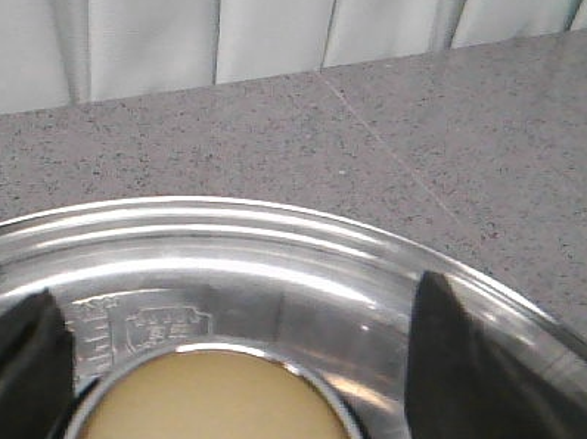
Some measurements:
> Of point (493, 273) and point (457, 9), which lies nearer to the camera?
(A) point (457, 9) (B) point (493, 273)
(B)
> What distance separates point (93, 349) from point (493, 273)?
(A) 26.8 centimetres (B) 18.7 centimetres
(A)
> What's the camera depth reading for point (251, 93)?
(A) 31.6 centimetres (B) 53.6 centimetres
(B)
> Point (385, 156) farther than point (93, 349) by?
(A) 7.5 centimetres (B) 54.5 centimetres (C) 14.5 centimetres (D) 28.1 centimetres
(D)
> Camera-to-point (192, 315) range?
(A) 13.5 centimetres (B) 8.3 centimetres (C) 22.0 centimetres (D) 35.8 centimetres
(C)
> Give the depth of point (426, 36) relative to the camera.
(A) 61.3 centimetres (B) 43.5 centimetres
(A)
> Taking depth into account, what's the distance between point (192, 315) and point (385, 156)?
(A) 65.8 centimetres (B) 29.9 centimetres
(B)
